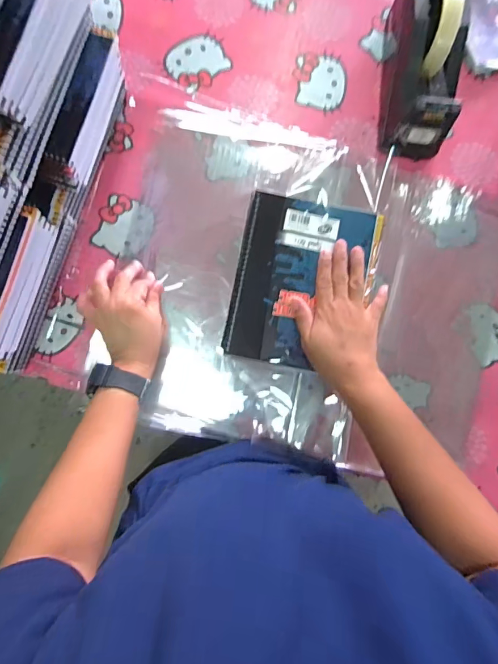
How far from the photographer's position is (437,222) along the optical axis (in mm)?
552

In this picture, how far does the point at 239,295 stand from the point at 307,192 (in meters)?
0.184

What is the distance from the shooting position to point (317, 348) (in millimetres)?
444

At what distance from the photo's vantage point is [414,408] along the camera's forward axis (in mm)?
521

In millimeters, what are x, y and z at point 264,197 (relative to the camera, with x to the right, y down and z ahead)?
(18, -158, 483)

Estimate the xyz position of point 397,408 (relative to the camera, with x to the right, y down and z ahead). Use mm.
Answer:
(149, 76, 410)

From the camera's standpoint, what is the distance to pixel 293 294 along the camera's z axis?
47.6cm

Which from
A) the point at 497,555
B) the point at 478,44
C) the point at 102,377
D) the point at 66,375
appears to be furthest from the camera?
the point at 478,44

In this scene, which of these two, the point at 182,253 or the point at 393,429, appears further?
the point at 182,253

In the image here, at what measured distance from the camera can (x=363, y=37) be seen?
575 mm

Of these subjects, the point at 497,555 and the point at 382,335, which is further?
the point at 382,335

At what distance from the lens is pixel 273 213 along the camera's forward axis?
48.3 cm

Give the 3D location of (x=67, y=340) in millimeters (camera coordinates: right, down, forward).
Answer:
(-231, 11, 522)

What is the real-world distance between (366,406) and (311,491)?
9.9cm

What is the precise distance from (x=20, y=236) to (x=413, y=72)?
49.1 cm

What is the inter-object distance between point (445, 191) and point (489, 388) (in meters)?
0.269

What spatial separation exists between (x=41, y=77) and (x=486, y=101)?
570mm

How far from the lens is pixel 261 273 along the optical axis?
1.566 ft

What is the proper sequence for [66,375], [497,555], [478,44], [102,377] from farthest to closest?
1. [478,44]
2. [66,375]
3. [102,377]
4. [497,555]

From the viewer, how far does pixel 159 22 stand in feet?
1.863

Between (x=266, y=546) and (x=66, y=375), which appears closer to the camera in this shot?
(x=266, y=546)

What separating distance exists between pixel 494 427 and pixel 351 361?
247 millimetres

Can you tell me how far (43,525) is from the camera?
350 millimetres
